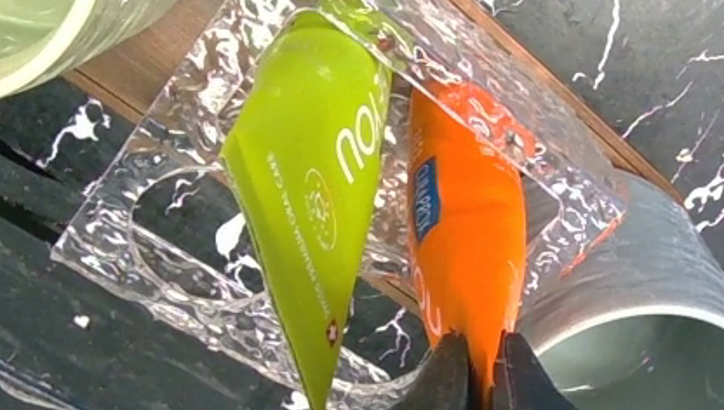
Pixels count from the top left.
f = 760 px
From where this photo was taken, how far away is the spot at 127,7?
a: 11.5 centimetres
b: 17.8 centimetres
b
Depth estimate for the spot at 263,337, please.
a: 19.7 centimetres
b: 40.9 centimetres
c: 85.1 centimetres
a
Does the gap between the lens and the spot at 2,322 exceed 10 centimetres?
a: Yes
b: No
a
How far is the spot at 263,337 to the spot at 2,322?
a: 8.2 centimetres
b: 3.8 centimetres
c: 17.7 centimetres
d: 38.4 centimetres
c
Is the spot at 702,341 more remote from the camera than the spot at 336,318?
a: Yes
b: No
a
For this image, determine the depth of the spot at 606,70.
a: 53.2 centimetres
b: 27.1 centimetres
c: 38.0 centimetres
b
